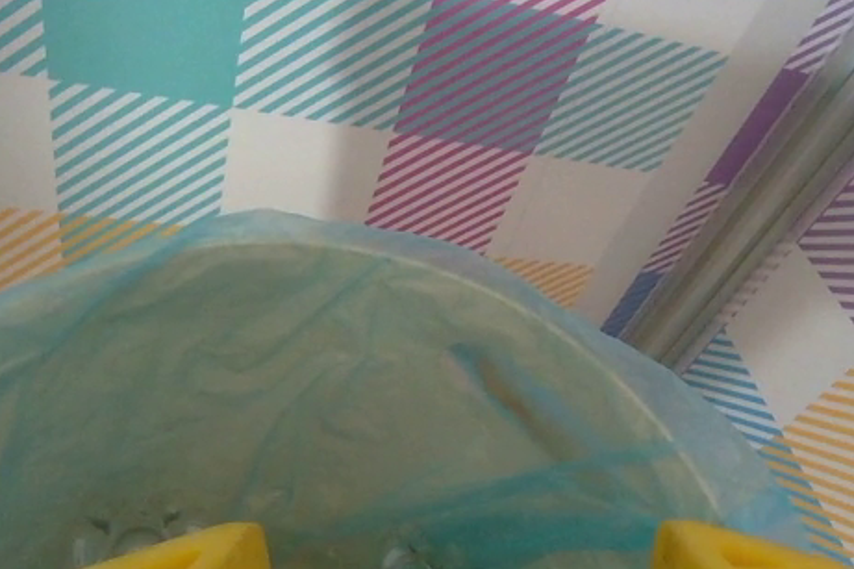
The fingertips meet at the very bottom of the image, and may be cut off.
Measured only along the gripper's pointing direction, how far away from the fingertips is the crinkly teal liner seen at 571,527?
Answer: 6.0 inches.
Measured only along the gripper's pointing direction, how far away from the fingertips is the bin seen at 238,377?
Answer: 7.2 inches.
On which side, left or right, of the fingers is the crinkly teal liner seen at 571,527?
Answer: Right.
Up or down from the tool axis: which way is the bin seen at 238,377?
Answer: Down.
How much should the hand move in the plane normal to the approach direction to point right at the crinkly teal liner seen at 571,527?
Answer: 1.9 inches to the right / 5.7 inches down.
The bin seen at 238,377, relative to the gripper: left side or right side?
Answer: Left.
